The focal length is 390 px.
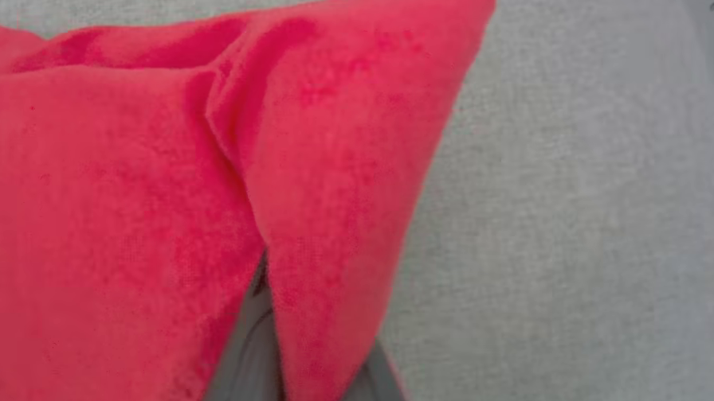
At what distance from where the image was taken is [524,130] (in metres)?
0.179

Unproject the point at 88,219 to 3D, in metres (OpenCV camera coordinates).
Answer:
(-0.113, 0.008, 0.148)

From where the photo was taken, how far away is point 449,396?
0.516 feet

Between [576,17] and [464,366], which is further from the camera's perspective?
[576,17]

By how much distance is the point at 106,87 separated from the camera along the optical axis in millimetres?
147

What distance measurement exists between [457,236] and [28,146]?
186mm

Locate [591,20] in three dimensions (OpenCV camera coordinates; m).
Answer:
(0.103, -0.080, 0.189)

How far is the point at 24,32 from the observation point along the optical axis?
149 millimetres

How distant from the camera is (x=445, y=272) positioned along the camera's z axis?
0.542 feet

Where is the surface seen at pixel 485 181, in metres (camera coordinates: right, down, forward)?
(0.053, -0.008, 0.173)

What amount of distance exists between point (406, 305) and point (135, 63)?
0.153 meters

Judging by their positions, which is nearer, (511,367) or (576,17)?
(511,367)

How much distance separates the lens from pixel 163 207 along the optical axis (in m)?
0.152

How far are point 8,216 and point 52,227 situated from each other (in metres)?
0.021

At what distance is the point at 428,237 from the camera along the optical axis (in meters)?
0.167

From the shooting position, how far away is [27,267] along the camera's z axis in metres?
0.141

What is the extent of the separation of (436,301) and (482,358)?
0.028 m

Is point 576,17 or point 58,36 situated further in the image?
point 576,17

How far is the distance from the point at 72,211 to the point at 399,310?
0.143 metres

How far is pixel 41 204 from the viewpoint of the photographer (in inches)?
5.73

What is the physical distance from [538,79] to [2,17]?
240mm
